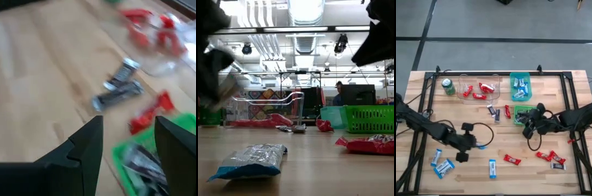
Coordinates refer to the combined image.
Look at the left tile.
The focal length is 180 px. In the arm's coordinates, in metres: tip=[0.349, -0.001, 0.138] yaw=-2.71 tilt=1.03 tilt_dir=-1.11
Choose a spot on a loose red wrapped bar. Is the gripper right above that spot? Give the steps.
Loose red wrapped bar: pixel (149, 112)
Going straight down, the gripper lands at: (131, 171)
Error right in the picture ≈ 0.031 m
Error up in the picture ≈ 0.094 m
Picture right, in the arm's axes = (cos(yaw), sin(yaw)) = (cos(-2.71), sin(-2.71)) = (-0.908, -0.418)
Picture up, in the arm's axes = (-sin(yaw), cos(yaw)) = (0.418, -0.908)
Move = error right × picture right + error up × picture up = 0.031 × (-0.908, -0.418) + 0.094 × (0.418, -0.908) = (0.011, -0.098) m
Target = tip + move = (0.349, -0.001) + (0.011, -0.098) = (0.360, -0.099) m
Distance to move = √(0.011² + (-0.098)²) = 0.099 m
Lined up (within 0.02 m)? 0.099 ≥ 0.02, so no
